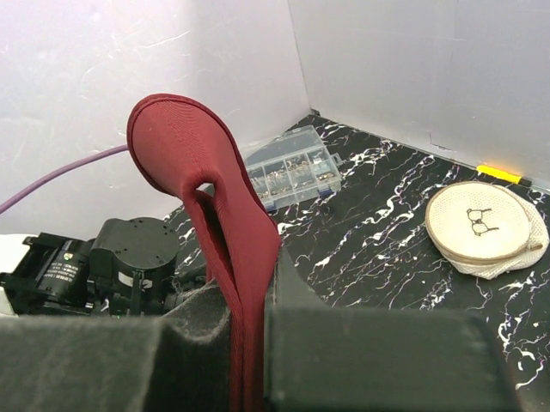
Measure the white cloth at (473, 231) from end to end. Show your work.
Real size ≈ 18.1 cm
Edge pixels: (435, 244), (536, 210)
Apparent size = sqrt((536 - 435)^2 + (244 - 210)^2) = 107 px
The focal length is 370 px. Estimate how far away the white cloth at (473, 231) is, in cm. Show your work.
Depth = focal length * real size / apparent size = 370 * 18.1 / 107 = 62.6 cm
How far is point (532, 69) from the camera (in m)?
0.591
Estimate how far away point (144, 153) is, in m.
0.106
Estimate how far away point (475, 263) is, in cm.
56.9
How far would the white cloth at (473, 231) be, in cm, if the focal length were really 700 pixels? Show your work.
Depth = focal length * real size / apparent size = 700 * 18.1 / 107 = 118.4 cm
